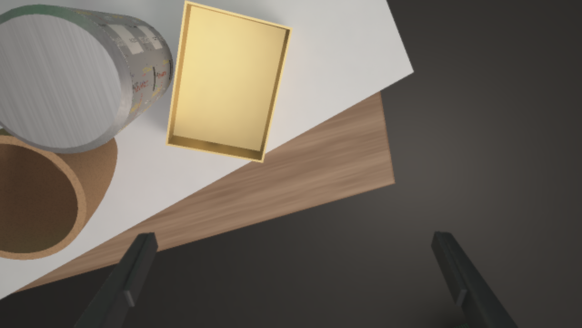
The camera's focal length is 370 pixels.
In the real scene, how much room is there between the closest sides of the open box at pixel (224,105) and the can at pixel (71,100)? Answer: about 0.004 m
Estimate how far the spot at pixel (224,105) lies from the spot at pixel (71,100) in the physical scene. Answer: about 0.138 m
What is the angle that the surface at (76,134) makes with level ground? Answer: about 0 deg
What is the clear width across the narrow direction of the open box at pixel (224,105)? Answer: about 0.071 m
